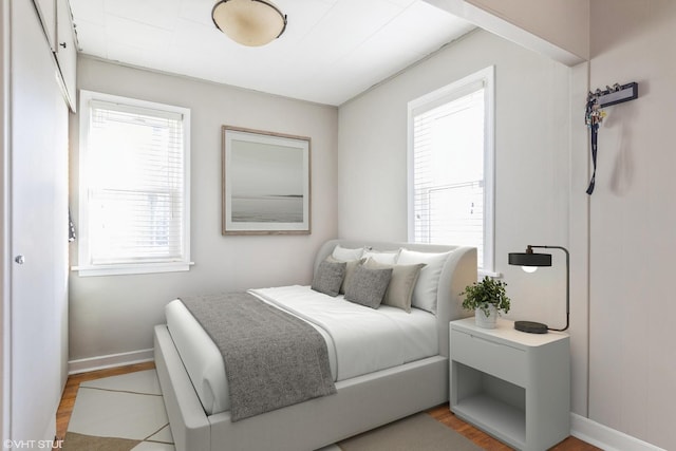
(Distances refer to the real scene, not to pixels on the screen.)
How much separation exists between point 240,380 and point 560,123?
7.91 ft

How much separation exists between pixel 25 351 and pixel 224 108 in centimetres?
293

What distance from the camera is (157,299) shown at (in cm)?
346

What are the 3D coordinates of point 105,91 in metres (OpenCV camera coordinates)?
(-2.11, -1.22, 3.24)

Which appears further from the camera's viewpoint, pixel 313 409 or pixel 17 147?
pixel 313 409

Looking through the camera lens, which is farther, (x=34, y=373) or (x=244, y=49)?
(x=244, y=49)

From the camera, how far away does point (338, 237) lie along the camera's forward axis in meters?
4.52

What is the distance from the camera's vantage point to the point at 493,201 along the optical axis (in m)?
2.64

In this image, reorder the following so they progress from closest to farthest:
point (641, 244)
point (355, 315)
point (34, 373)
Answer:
1. point (34, 373)
2. point (641, 244)
3. point (355, 315)

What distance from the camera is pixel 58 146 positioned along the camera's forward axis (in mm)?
2281

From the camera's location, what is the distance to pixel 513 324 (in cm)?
233

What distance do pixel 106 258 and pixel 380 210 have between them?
2.66 m

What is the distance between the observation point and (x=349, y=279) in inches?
126

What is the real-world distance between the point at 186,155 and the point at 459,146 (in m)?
2.59

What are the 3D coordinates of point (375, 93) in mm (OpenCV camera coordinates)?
(404, -1424, 3859)

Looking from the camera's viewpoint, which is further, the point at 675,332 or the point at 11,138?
the point at 675,332

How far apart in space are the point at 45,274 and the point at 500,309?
8.95 feet

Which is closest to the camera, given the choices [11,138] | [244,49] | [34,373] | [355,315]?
[11,138]

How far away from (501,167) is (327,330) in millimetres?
1687

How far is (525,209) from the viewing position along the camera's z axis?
245cm

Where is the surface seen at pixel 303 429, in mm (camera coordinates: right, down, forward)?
(-184, 1093, 1919)

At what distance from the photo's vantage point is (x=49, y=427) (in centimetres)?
190

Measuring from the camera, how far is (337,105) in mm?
4418
